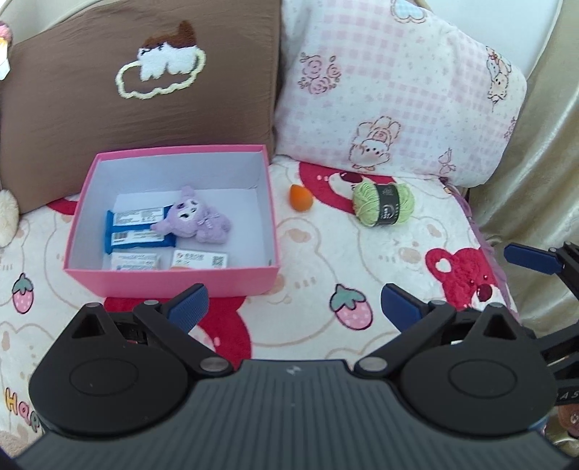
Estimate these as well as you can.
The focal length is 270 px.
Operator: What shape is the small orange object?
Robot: It is rounded, like an egg.
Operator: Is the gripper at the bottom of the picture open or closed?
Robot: The gripper is open.
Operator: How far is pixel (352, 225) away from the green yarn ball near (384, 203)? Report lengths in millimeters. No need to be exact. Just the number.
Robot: 73
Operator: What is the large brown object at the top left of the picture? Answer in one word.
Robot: Pillow
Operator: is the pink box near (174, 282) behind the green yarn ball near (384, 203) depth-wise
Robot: No.
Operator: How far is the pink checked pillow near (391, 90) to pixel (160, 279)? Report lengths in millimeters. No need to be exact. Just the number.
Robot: 490
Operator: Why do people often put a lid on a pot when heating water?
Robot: To keep the heat in
